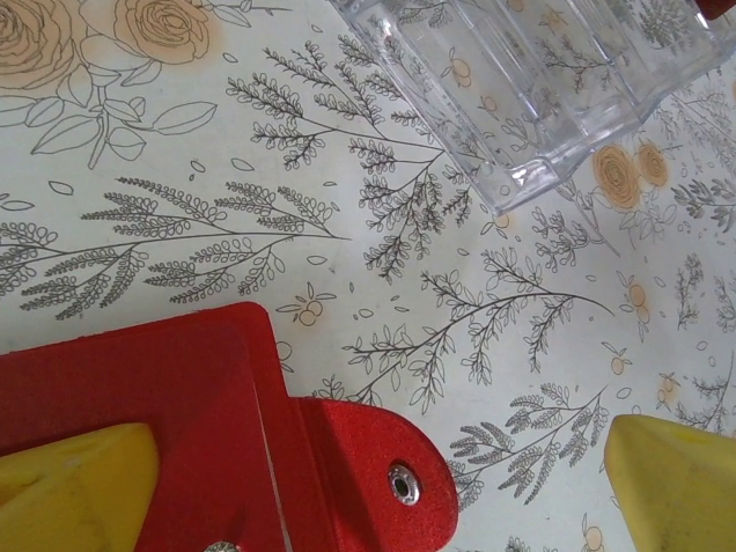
Q1. Guess how far the card holder seen at 171,427 is from the lens. [cm]
A1. Roughly 10 cm.

Q2. From the card holder seen at 171,427, how far is point 310,383, in cm?
A2. Roughly 4 cm.

Q3. Measure the straight-line distance from point 325,129 to point 185,269. [cm]
A3. Roughly 7 cm.

Q4. Give the depth of point 185,269 relative to the camera. [cm]
A4. Roughly 12 cm.

